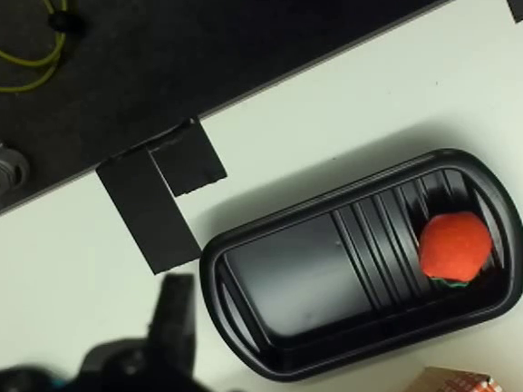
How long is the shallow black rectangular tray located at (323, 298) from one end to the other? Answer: I'd put the shallow black rectangular tray located at (323, 298) at 26.1 cm.
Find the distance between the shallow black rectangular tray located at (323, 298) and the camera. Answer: Roughly 58.3 cm from the viewpoint.
